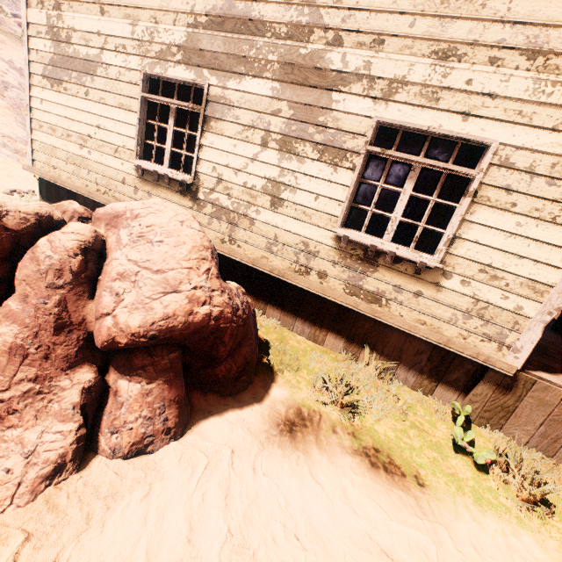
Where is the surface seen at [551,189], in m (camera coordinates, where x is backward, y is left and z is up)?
(-3.03, -2.91, 0.99)

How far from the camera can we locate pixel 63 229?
8.16 feet

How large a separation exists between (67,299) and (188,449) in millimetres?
1628

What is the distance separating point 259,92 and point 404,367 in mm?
4552

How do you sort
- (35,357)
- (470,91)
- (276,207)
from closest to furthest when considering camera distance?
(35,357), (470,91), (276,207)

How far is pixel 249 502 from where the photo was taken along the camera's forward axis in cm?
221

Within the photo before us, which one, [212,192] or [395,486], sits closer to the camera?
[395,486]

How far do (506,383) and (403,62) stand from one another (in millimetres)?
4146

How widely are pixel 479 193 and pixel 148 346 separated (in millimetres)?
3958

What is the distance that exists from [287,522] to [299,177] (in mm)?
3886

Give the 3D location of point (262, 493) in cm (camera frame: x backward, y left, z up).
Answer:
(-231, 15, -175)

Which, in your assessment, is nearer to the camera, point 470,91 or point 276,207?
point 470,91

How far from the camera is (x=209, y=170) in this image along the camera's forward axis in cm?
466

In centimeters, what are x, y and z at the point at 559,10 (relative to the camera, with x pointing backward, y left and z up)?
(-272, -270, 262)

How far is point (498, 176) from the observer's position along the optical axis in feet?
10.5

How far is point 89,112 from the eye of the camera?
17.9 feet

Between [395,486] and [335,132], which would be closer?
[395,486]

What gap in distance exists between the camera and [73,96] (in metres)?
5.53

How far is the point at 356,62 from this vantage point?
137 inches

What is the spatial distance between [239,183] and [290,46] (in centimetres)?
191

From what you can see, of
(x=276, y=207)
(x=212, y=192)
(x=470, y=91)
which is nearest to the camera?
(x=470, y=91)

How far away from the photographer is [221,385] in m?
3.09

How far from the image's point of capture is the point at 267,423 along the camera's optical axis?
2979 mm
